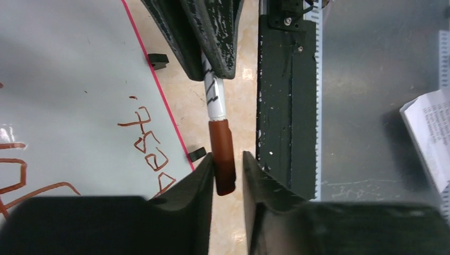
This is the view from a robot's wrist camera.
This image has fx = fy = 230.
The distance separating the red-brown marker cap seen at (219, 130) from the fingertips is 3.2cm.
